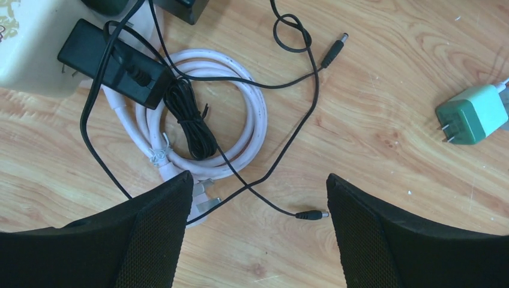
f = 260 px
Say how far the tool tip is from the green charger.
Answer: roughly 209 mm
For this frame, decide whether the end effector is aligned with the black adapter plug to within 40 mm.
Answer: no
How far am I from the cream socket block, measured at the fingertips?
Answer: My estimate: 122 mm.
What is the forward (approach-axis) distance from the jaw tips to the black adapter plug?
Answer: 36 mm in the pointing direction.
